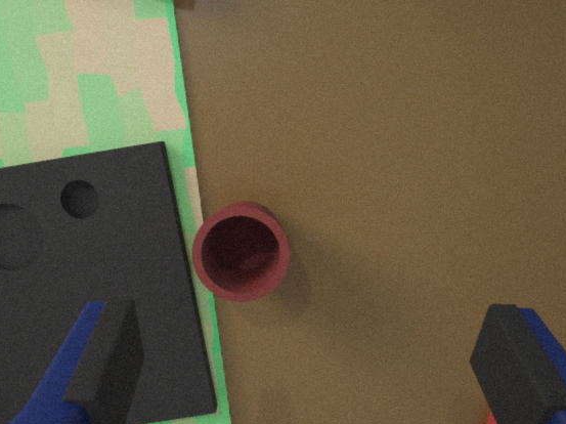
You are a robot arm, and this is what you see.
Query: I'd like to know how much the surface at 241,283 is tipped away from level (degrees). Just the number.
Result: 88
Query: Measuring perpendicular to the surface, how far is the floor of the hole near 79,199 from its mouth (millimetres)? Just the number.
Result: 7
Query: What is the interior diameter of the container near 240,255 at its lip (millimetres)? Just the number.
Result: 34
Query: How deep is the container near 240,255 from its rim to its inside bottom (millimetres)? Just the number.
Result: 39
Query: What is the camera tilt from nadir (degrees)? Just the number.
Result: 7
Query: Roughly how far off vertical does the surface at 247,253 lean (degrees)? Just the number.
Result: 90
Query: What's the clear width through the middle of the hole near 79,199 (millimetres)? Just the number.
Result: 19
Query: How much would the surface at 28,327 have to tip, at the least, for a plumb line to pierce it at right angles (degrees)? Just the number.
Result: 0
